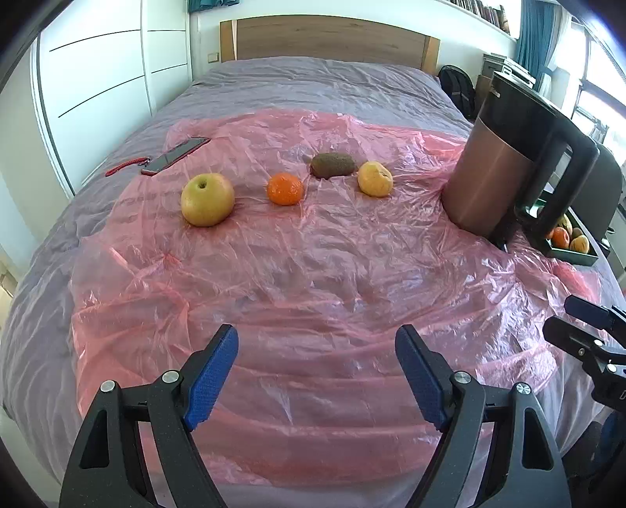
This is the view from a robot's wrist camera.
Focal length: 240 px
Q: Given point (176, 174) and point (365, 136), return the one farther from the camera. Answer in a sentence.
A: In terms of distance to the camera, between point (176, 174) and point (365, 136) the larger belongs to point (365, 136).
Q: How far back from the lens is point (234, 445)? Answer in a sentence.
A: In camera coordinates, point (234, 445) has a depth of 120 mm.
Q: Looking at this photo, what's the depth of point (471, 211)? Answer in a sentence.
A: Point (471, 211) has a depth from the camera of 283 mm.
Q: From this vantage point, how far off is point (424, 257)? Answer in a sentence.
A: Point (424, 257) appears at a camera distance of 245 mm.
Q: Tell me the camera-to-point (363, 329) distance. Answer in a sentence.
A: Along the camera's viewing axis, point (363, 329) is 189 mm out.
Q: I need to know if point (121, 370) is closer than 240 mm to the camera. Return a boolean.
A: True
